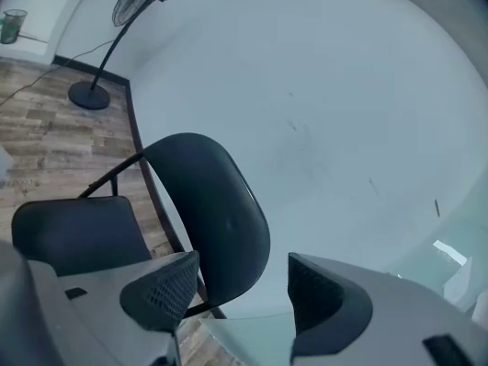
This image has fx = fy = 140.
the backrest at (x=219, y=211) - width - 0.17m
